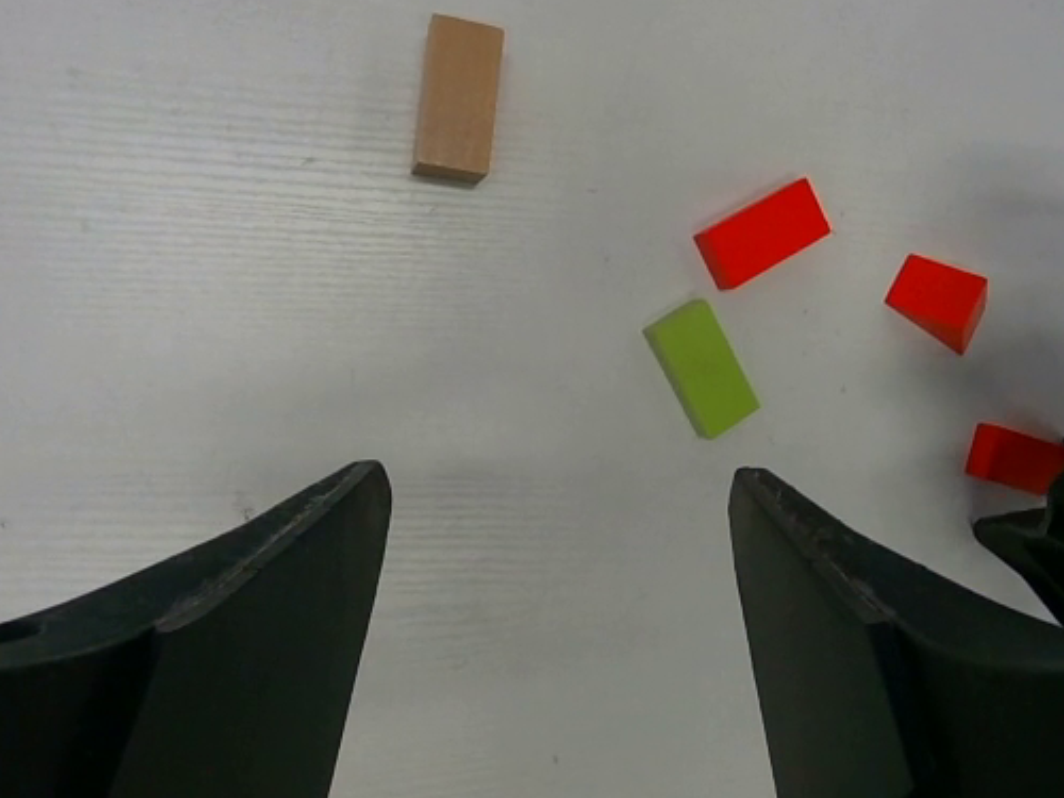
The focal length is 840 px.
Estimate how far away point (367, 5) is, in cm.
28.9
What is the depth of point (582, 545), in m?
0.327
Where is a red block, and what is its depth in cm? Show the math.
Pixel: (762, 233)
Edges: (707, 264), (820, 205)
Size in pixels = √((820 − 707)² + (264 − 205)²) = 127 px
Physical size ≈ 5.3 cm
Distance = focal length × physical size ÷ size in pixels = 840 × 5.3 ÷ 127 = 35.1 cm
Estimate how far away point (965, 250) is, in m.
0.367
